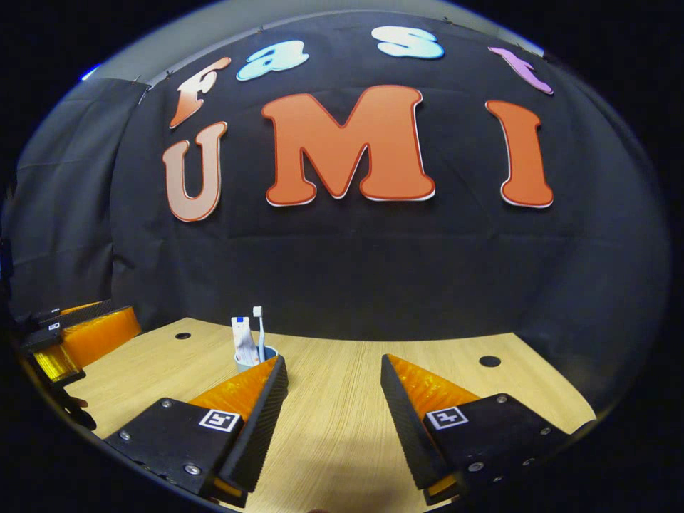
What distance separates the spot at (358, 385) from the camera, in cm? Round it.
Approximately 38cm.
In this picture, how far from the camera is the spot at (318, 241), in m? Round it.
About 0.47m from the camera.
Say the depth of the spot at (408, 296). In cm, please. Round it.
It's 47cm away.
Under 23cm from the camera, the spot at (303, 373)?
no
